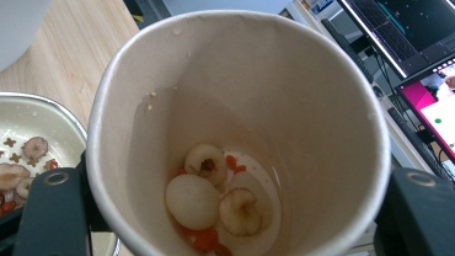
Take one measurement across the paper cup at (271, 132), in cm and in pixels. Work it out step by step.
True span: about 7.8 cm
Endpoints: (87, 132), (386, 132)
Span in the image = 386 - 87 = 299 px
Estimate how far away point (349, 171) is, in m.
0.08
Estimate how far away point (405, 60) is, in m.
1.42
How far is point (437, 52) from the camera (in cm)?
133.8
